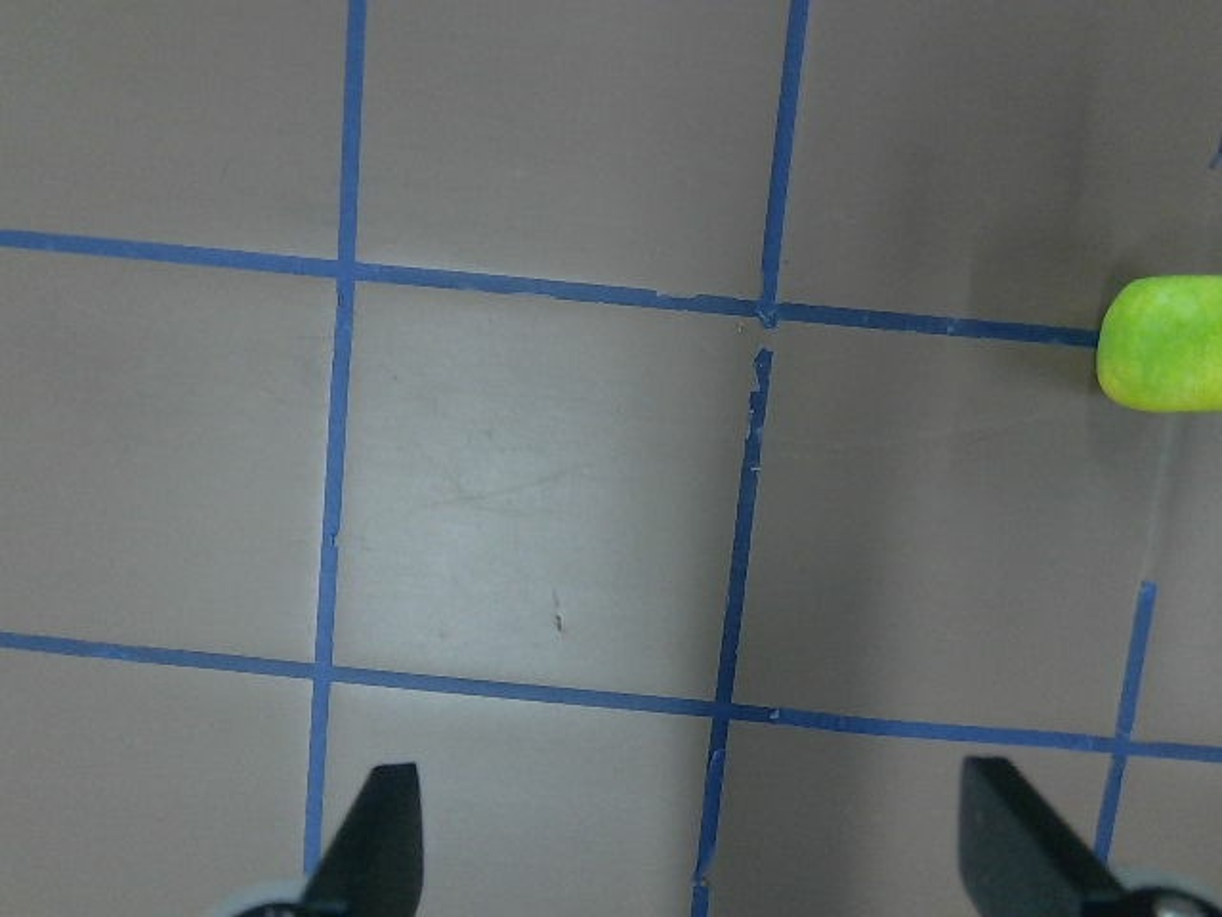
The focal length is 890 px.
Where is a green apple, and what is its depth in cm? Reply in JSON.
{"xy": [1159, 335], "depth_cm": 43.5}
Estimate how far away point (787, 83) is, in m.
0.48
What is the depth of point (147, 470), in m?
0.51
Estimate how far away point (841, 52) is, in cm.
47.8
